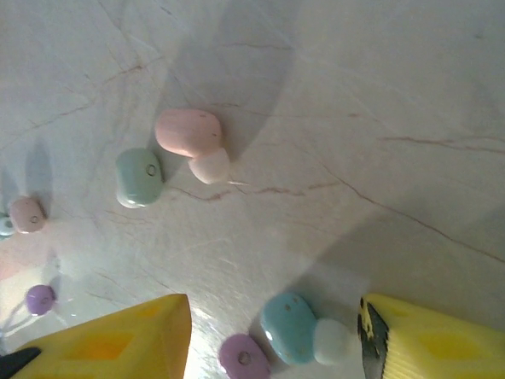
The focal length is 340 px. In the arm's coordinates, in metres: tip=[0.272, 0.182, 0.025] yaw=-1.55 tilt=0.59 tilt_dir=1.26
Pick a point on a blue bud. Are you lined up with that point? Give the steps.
Blue bud: pixel (288, 327)
Where the gripper would land: (298, 287)
Error right in the picture ≈ 0.001 m
Error up in the picture ≈ -0.010 m
Picture right, in the arm's axes = (cos(yaw), sin(yaw)) = (cos(-1.55), sin(-1.55)) = (0.021, -1.000)
Picture up, in the arm's axes = (-sin(yaw), cos(yaw)) = (1.000, 0.021)
Move = error right × picture right + error up × picture up = 0.001 × (0.021, -1.000) + (-0.010) × (1.000, 0.021) = (-0.010, -0.001) m
Target = tip + move = (0.272, 0.182) + (-0.010, -0.001) = (0.262, 0.181) m
Distance to move = √((-0.010)² + (-0.001)²) = 0.010 m
Lined up (within 0.02 m)? 0.010 < 0.02, so yes
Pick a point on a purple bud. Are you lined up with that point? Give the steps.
Purple bud: pixel (243, 359)
Where the gripper would land: (298, 287)
Error right in the picture ≈ -0.018 m
Error up in the picture ≈ -0.031 m
Picture right, in the arm's axes = (cos(yaw), sin(yaw)) = (cos(-1.55), sin(-1.55)) = (0.021, -1.000)
Picture up, in the arm's axes = (-sin(yaw), cos(yaw)) = (1.000, 0.021)
Move = error right × picture right + error up × picture up = -0.018 × (0.021, -1.000) + (-0.031) × (1.000, 0.021) = (-0.031, 0.017) m
Target = tip + move = (0.272, 0.182) + (-0.031, 0.017) = (0.241, 0.199) m
Distance to move = √((-0.031)² + 0.017²) = 0.035 m
Lined up (within 0.02 m)? 0.035 ≥ 0.02, so no
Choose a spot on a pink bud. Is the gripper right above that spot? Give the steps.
Pink bud: pixel (189, 133)
Where the gripper would land: (298, 287)
Error right in the picture ≈ -0.030 m
Error up in the picture ≈ 0.048 m
Picture right, in the arm's axes = (cos(yaw), sin(yaw)) = (cos(-1.55), sin(-1.55)) = (0.021, -1.000)
Picture up, in the arm's axes = (-sin(yaw), cos(yaw)) = (1.000, 0.021)
Move = error right × picture right + error up × picture up = -0.030 × (0.021, -1.000) + 0.048 × (1.000, 0.021) = (0.047, 0.031) m
Target = tip + move = (0.272, 0.182) + (0.047, 0.031) = (0.319, 0.213) m
Distance to move = √(0.047² + 0.031²) = 0.056 m
Lined up (within 0.02 m)? 0.056 ≥ 0.02, so no
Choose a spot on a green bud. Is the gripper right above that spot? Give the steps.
Green bud: pixel (139, 177)
Where the gripper would land: (298, 287)
Error right in the picture ≈ -0.058 m
Error up in the picture ≈ 0.030 m
Picture right, in the arm's axes = (cos(yaw), sin(yaw)) = (cos(-1.55), sin(-1.55)) = (0.021, -1.000)
Picture up, in the arm's axes = (-sin(yaw), cos(yaw)) = (1.000, 0.021)
Move = error right × picture right + error up × picture up = -0.058 × (0.021, -1.000) + 0.030 × (1.000, 0.021) = (0.029, 0.059) m
Target = tip + move = (0.272, 0.182) + (0.029, 0.059) = (0.301, 0.241) m
Distance to move = √(0.029² + 0.059²) = 0.066 m
Lined up (within 0.02 m)? 0.066 ≥ 0.02, so no
